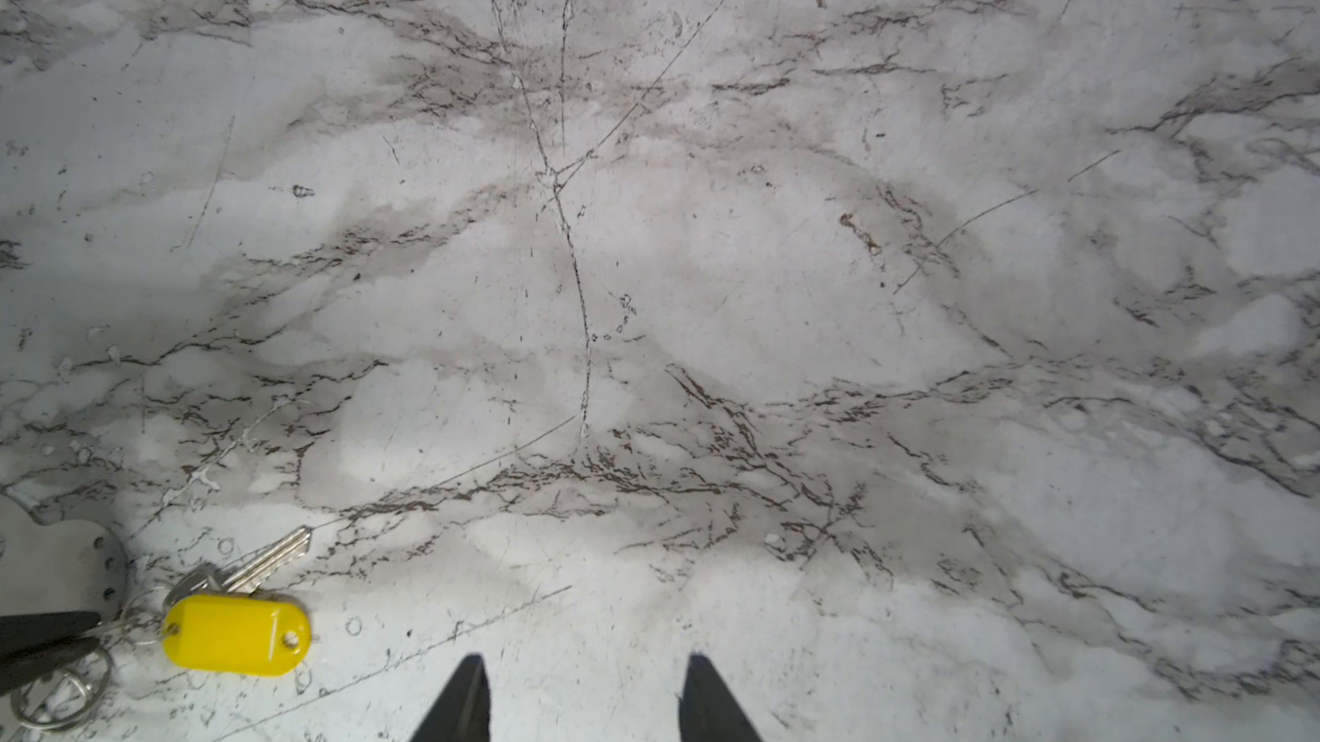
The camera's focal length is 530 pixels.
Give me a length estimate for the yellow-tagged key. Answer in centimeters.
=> Approximately 4.9 cm.
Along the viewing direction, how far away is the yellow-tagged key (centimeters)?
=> Approximately 17.8 cm.
